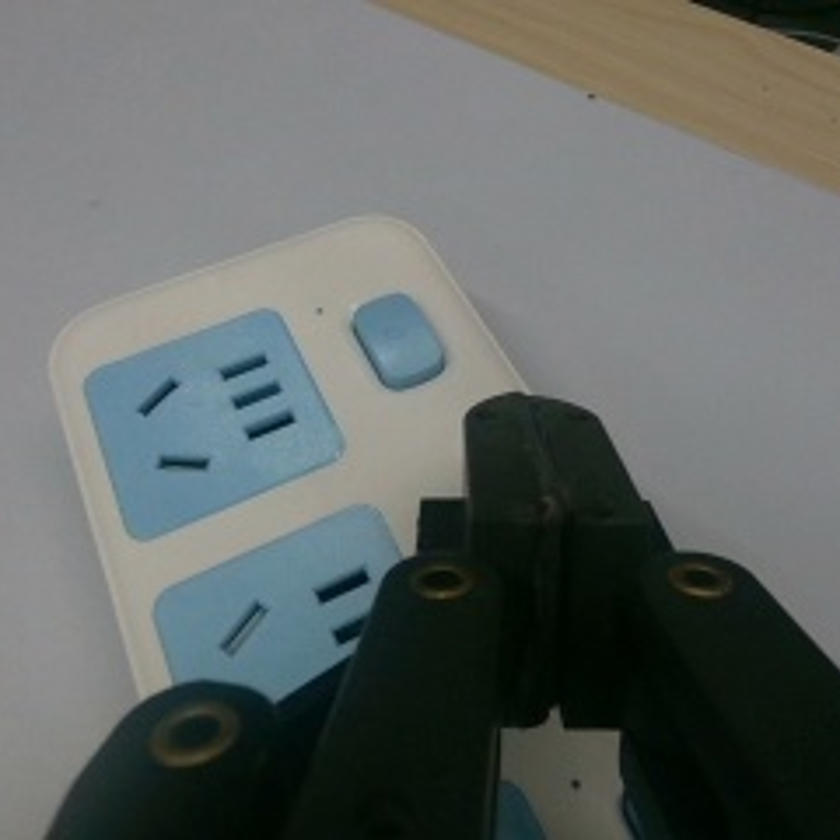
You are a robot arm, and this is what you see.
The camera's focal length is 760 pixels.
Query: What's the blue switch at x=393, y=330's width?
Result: Around 11 mm across.
